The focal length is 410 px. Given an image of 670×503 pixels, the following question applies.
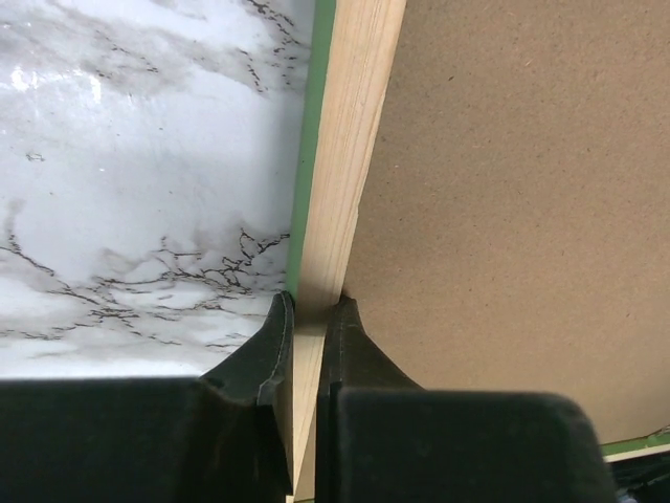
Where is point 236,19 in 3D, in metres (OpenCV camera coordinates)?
(-0.024, -0.056, 0.096)

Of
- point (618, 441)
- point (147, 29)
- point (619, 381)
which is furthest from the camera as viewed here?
point (618, 441)

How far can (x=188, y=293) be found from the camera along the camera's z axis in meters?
0.146

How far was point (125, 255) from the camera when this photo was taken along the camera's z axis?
130 mm

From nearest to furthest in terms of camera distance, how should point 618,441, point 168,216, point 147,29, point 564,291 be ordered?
1. point 147,29
2. point 168,216
3. point 564,291
4. point 618,441

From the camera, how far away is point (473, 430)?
0.103ft

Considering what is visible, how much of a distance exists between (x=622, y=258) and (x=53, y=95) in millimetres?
222

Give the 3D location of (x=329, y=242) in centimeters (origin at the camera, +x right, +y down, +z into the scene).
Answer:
(-0.3, -0.4, 12.9)

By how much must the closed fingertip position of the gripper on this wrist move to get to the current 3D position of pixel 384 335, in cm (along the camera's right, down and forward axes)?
(2.8, 1.7, 3.6)

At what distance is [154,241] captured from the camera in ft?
0.425

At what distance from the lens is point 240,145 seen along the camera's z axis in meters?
0.116

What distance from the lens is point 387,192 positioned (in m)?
0.136

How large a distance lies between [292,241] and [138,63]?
6.5 cm

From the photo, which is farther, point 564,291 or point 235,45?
point 564,291

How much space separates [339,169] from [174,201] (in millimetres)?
51

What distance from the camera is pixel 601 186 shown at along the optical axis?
6.09 inches

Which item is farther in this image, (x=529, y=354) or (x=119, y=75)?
(x=529, y=354)

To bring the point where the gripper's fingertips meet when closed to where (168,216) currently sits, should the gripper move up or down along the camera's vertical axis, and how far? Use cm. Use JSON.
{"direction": "up", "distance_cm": 3.1}

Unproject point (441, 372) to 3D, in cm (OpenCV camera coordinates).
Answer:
(5.5, 6.1, 21.7)

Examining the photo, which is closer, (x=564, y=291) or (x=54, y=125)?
(x=54, y=125)

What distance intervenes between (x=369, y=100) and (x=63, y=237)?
98 mm

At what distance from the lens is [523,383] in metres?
0.244

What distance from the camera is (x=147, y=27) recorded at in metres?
0.093

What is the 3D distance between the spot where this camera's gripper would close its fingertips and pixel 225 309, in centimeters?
3.7

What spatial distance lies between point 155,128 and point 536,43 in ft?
0.352

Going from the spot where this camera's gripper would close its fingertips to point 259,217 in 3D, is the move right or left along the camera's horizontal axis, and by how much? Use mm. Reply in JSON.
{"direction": "left", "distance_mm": 19}
